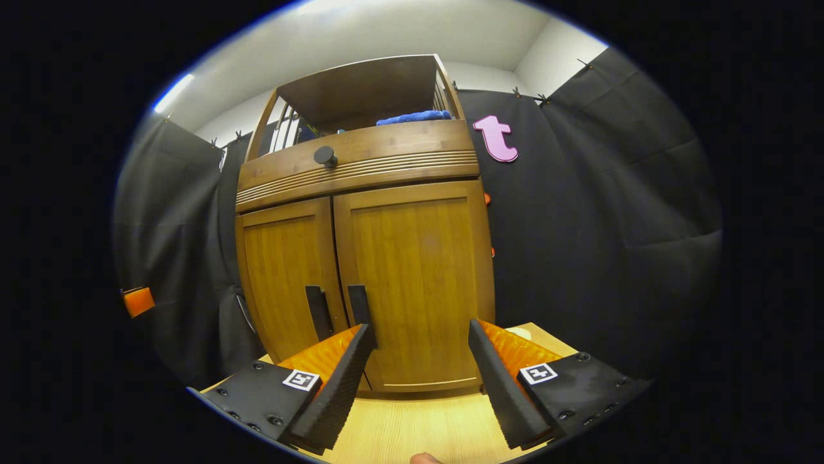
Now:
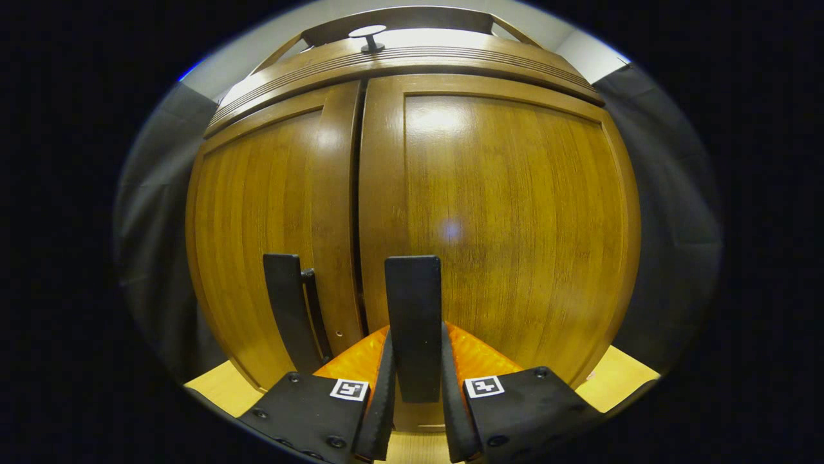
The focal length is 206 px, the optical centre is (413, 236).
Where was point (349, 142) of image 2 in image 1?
[331, 239]
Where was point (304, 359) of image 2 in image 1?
[322, 330]
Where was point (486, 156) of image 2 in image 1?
[388, 241]
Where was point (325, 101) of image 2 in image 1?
[315, 212]
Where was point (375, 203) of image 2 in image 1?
[346, 264]
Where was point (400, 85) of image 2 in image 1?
[348, 203]
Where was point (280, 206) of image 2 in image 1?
[305, 264]
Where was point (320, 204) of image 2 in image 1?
[324, 264]
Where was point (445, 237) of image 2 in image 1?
[373, 276]
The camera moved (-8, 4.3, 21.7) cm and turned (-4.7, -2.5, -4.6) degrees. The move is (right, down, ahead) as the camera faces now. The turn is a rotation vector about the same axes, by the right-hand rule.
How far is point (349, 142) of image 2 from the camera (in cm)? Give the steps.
Match in image 1: (331, 239)
Lens distortion: too large to triangulate
Depth by eye ≈ 13.6 cm
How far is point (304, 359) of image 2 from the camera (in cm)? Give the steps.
Match in image 1: (322, 330)
Lens distortion: too large to triangulate
Depth by eye ≈ 11.8 cm
